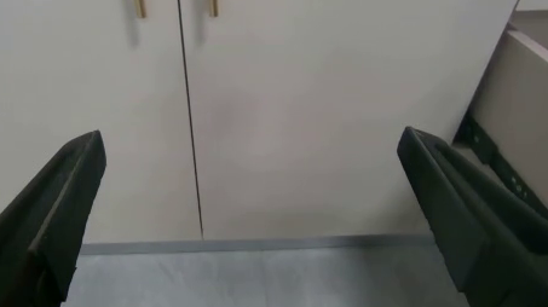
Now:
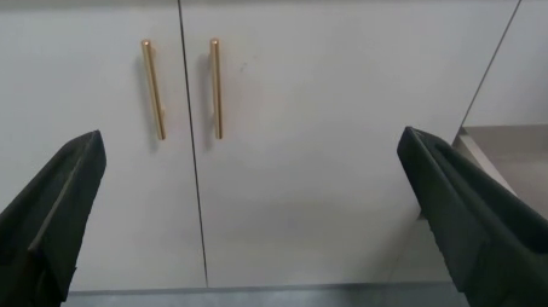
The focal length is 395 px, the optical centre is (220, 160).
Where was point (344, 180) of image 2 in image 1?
[364, 92]
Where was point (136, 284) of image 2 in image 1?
[120, 235]
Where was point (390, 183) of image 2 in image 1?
[418, 96]
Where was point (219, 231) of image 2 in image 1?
[215, 163]
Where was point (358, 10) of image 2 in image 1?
out of view
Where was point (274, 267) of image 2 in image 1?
[279, 214]
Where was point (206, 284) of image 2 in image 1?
[201, 236]
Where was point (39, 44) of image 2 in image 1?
out of view
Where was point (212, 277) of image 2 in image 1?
[208, 226]
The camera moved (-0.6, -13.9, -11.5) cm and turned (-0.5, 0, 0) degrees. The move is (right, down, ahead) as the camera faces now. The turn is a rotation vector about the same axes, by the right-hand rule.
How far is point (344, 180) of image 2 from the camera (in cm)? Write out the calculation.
In image 1: (364, 92)
Lens distortion: small
Corrected for the turn = (364, 92) rotated by (0.5, 0, 0) degrees = (364, 88)
Parallax in y = 88 − 180 = -92 px
Pixels from centre = 88 − 160 = -72 px
Depth = (focal length × move down − pixels from centre × move ahead) ÷ parallax = (395 × (-13.9) − (-72) × (-11.5)) ÷ (-92) = (-5490.5 − 828) ÷ (-92) = -6318.5 ÷ (-92) = 68.7 cm
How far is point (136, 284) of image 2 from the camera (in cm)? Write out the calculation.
In image 1: (120, 235)
Lens distortion: small
Corrected for the turn = (120, 235) rotated by (0.5, 0, 0) degrees = (120, 231)
Parallax in y = 231 − 284 = -53 px
Pixels from centre = 231 − 160 = 71 px
Depth = (focal length × move down − pixels from centre × move ahead) ÷ parallax = (395 × (-13.9) − 71 × (-11.5)) ÷ (-53) = (-5490.5 − (-816.5)) ÷ (-53) = -4674 ÷ (-53) = 88.2 cm
